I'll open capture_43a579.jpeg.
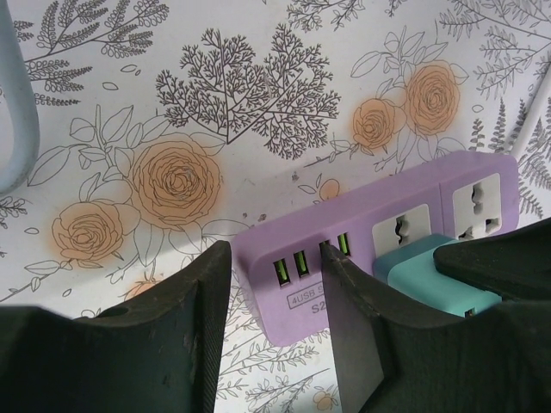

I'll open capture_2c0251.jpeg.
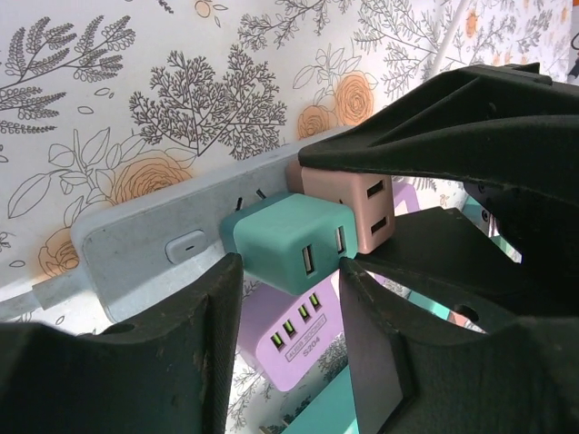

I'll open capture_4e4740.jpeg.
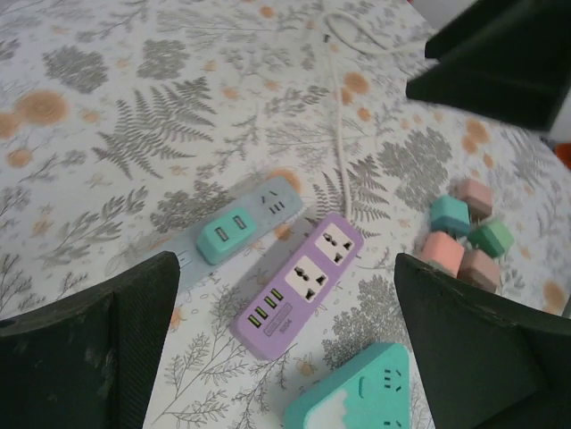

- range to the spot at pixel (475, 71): 189 millimetres
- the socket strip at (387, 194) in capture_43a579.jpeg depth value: 163 millimetres
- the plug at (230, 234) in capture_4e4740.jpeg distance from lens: 277 millimetres
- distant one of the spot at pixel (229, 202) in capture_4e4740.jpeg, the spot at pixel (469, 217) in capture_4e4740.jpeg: the spot at pixel (469, 217) in capture_4e4740.jpeg
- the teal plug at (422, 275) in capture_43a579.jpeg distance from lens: 136 millimetres
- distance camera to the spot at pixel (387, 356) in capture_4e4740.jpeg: 324 millimetres
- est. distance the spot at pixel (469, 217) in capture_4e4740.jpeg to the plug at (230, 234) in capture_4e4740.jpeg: 340 millimetres
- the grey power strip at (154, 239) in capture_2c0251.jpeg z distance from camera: 141 millimetres
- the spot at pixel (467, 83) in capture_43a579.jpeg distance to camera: 196 millimetres
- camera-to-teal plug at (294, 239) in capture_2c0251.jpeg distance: 129 millimetres
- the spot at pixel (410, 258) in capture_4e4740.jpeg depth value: 131 millimetres
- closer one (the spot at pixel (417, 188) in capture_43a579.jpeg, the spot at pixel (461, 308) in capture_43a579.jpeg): the spot at pixel (461, 308) in capture_43a579.jpeg
